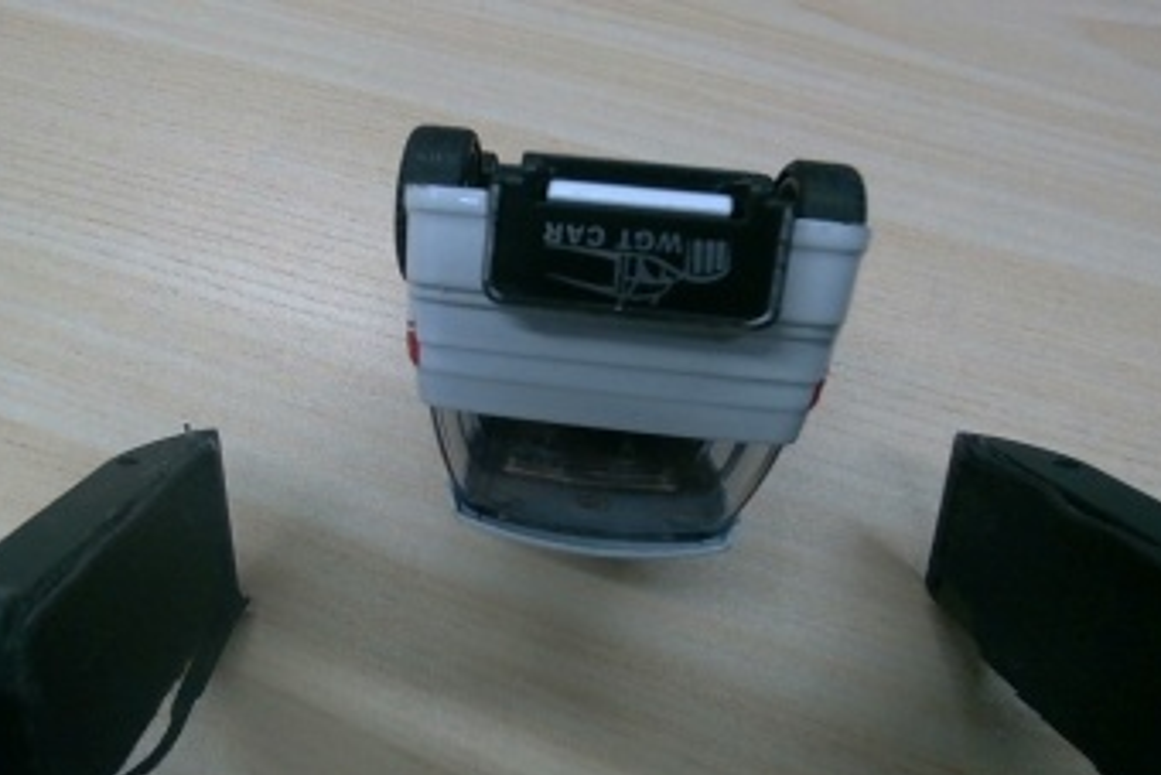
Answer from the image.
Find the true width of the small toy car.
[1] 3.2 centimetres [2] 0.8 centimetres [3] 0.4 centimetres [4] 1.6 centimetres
[1] 3.2 centimetres
